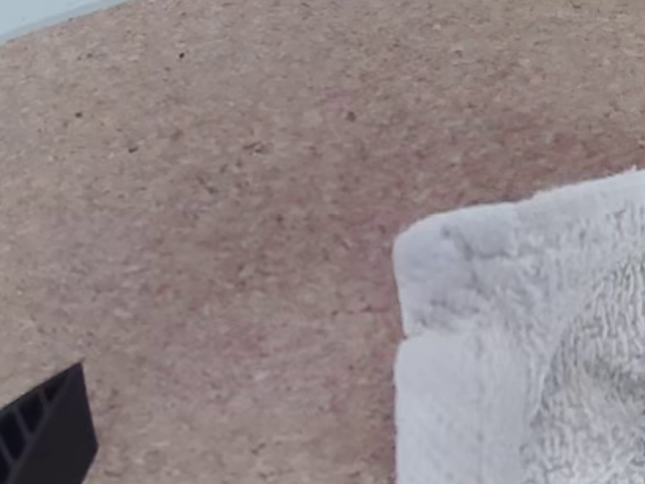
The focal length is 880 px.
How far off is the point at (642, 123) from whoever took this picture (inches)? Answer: 5.1 inches
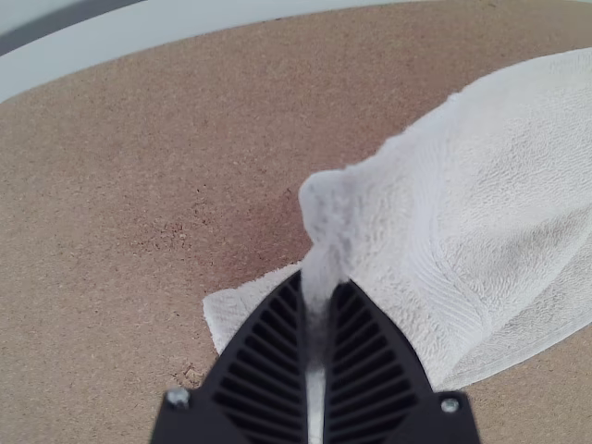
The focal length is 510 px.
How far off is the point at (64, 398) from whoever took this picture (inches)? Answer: 8.2 inches
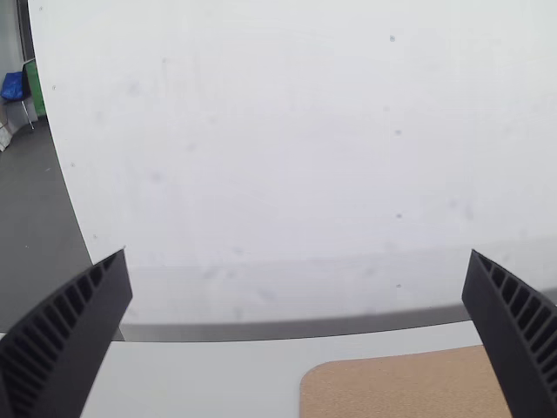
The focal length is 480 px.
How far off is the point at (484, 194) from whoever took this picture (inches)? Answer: 30.2 inches
